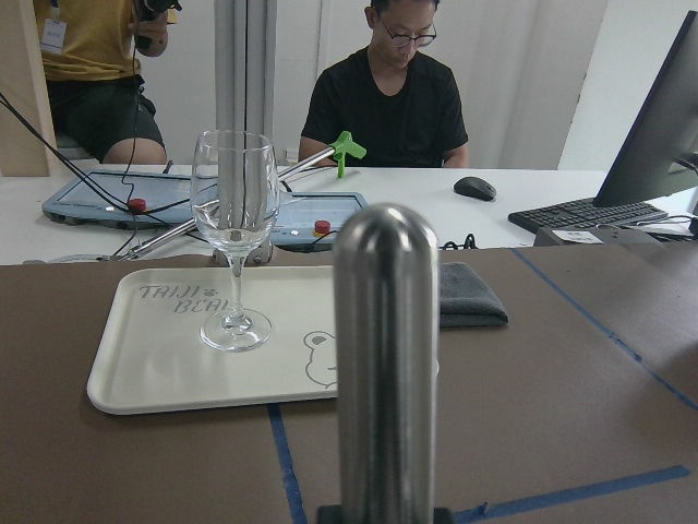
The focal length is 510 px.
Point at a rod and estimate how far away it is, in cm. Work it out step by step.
Position in the image: (385, 360)
Opposite edges: (337, 362), (437, 365)
Size in pixels = √((437 - 337)² + (365 - 362)²) = 100 px
True size ≈ 1.8 cm
Distance = focal length · true size / size in pixels = 510 · 1.8 / 100 = 9.2 cm
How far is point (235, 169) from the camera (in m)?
0.406
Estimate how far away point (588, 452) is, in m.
0.422
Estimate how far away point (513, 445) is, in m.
0.420
